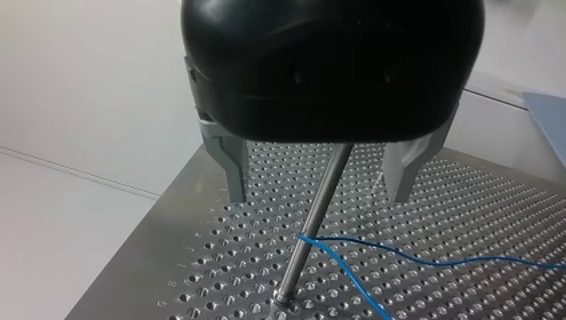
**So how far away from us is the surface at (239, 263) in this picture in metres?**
I'd estimate 0.34 meters.

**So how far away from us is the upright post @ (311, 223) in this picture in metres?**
I'd estimate 0.28 meters.

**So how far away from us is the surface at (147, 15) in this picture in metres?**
I'd estimate 1.15 meters.

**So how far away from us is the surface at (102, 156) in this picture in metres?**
I'd estimate 1.39 meters.

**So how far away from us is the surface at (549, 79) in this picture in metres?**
I'd estimate 1.32 meters.

